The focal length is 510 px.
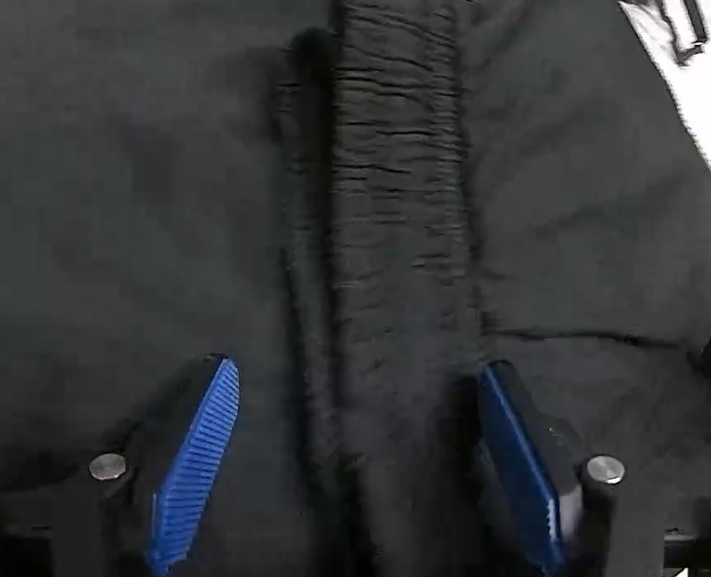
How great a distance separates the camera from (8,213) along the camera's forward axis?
14.5 cm

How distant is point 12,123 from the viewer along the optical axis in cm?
15.9

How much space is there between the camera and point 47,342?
0.440 feet

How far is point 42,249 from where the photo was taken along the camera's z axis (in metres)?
0.145

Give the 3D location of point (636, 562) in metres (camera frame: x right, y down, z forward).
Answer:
(0.040, 0.041, 0.059)

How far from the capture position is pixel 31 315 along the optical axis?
0.135 metres

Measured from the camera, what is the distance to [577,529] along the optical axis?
0.247ft

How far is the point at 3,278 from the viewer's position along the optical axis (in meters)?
0.136

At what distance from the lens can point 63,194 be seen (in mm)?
154

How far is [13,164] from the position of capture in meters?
0.152
